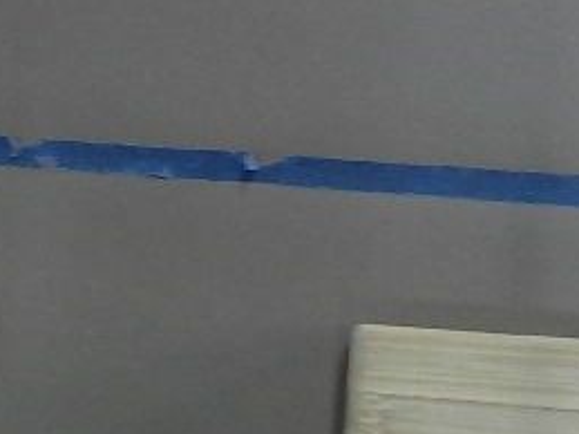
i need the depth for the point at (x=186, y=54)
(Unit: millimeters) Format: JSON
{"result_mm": 336}
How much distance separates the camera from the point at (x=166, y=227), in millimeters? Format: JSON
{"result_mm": 332}
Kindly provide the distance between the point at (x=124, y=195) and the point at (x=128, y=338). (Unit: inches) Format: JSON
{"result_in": 2}
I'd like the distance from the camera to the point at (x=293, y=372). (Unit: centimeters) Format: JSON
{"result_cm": 33}
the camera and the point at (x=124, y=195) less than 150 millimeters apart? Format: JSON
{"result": false}
